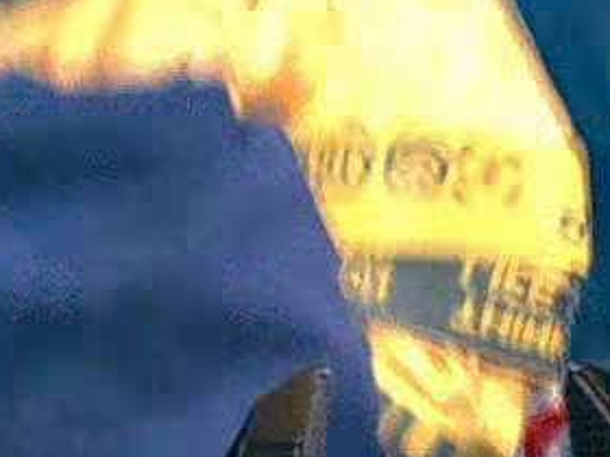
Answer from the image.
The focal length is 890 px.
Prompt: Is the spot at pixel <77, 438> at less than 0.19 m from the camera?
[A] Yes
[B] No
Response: [A]

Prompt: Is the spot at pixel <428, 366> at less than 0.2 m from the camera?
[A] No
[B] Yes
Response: [B]

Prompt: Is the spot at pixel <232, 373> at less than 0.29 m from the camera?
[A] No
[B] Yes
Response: [B]

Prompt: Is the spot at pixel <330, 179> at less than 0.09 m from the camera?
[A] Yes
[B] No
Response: [B]

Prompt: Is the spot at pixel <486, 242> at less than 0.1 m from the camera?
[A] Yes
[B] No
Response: [B]

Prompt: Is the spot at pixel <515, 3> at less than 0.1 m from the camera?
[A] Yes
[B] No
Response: [B]

